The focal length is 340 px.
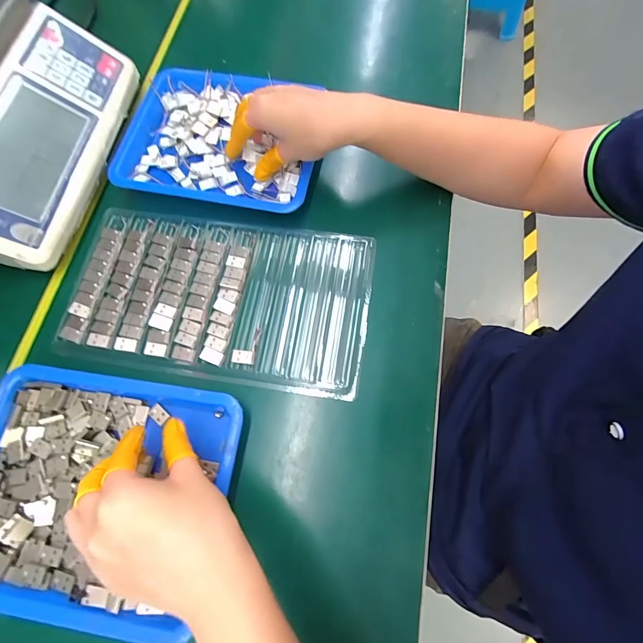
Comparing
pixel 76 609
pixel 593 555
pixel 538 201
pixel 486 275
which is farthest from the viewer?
pixel 486 275

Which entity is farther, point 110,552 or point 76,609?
point 76,609

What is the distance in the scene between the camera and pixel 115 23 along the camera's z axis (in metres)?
0.560

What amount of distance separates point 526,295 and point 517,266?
0.102 metres

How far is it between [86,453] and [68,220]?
23.0cm

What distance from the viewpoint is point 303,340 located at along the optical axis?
324 mm

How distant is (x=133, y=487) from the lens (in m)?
0.204

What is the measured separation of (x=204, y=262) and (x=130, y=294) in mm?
79

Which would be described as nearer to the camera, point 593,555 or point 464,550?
point 593,555

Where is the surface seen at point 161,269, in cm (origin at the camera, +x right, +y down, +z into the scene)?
(-16.2, -5.3, 34.5)

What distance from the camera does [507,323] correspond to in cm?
112.0

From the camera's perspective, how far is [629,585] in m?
0.188

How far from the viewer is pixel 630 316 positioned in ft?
0.720

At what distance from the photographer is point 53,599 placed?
248 mm

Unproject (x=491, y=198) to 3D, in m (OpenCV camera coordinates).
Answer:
(0.178, -0.130, 0.357)

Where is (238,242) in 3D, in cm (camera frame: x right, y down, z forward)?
(-8.6, -8.2, 35.2)

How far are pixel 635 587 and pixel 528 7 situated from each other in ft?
7.112

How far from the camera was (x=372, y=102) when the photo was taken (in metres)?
0.292

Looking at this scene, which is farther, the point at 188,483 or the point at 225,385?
the point at 225,385

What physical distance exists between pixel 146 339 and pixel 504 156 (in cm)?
38.1

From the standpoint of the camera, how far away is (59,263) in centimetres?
34.2

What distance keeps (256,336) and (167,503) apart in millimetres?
154

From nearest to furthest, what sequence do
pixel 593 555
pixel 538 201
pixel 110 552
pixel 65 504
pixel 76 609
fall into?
pixel 110 552 → pixel 593 555 → pixel 76 609 → pixel 65 504 → pixel 538 201
